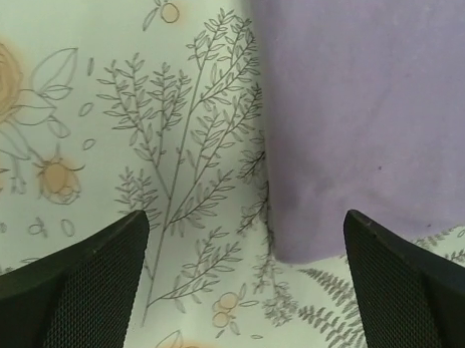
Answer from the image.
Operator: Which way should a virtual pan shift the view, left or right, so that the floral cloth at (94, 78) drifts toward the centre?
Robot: left
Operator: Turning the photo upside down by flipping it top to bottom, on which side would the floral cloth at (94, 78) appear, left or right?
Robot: left
